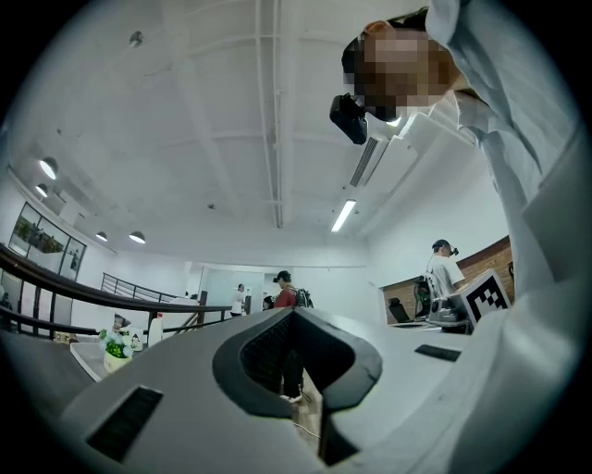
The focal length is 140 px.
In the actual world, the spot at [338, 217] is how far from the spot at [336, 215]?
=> They're about 0.83 metres apart.
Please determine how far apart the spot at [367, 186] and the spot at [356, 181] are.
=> I'd say 0.25 metres.
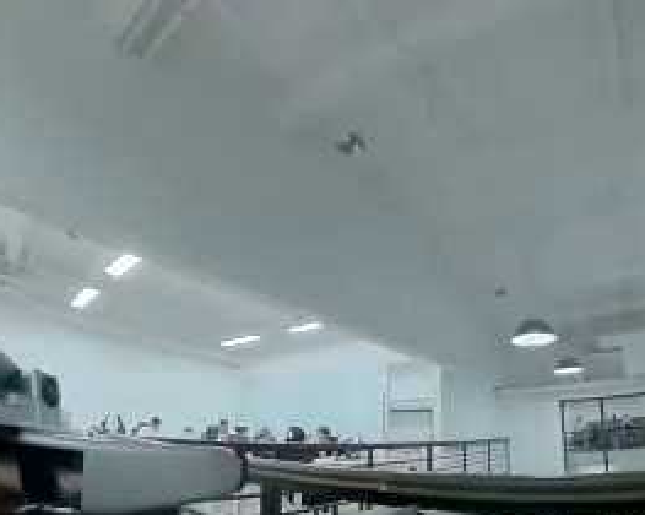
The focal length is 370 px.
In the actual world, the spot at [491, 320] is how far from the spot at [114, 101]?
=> They're about 5.86 metres apart.
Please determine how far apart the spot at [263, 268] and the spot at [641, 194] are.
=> I'd say 3.84 metres.
